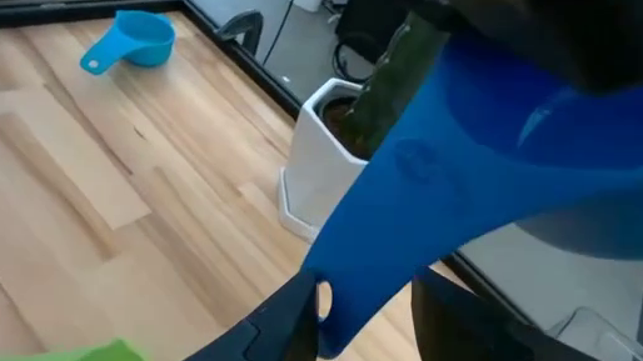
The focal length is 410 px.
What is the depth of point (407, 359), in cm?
42.5
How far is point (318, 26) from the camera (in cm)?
283.8
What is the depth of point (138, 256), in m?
0.375
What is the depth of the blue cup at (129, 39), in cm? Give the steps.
Actual size ≈ 9.9 cm
Endpoints: (95, 44), (174, 33)
Size in pixels = √((174 - 95)² + (44 - 33)²) = 80 px
Depth = focal length · actual size / size in pixels = 410 · 9.9 / 80 = 50.7 cm
